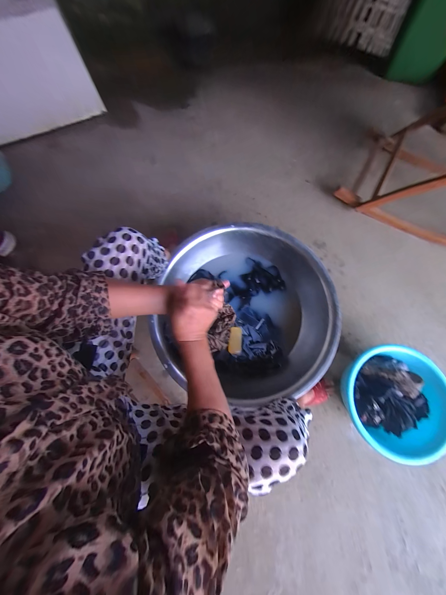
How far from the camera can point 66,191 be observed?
1.149m

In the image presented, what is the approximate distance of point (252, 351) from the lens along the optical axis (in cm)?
73.2

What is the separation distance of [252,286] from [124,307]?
56.2 centimetres

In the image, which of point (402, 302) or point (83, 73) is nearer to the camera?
point (402, 302)

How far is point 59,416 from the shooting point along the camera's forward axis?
0.632 ft

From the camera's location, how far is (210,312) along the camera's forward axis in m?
0.363

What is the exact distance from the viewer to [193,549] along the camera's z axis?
179mm

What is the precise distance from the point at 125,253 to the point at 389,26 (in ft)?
7.618

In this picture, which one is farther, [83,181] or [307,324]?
[83,181]

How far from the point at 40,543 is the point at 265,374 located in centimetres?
66.6

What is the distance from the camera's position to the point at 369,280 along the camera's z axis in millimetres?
915

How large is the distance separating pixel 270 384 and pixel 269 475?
365 mm

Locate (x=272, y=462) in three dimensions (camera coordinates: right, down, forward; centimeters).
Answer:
(8.1, 26.9, 31.4)

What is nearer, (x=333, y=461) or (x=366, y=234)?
(x=333, y=461)

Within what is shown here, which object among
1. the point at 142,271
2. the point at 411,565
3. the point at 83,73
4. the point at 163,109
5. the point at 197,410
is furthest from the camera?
the point at 163,109

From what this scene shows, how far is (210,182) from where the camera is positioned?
42.84 inches

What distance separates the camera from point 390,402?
67.2 cm

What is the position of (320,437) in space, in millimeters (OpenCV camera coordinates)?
(377, 540, 745)

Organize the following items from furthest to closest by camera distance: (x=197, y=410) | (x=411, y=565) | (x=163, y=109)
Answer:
(x=163, y=109)
(x=411, y=565)
(x=197, y=410)

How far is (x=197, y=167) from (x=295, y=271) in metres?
0.801

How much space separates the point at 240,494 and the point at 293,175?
1.248 metres

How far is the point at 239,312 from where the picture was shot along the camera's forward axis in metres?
0.799

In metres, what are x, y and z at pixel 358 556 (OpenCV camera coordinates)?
(0.462, 0.883, 0.657)
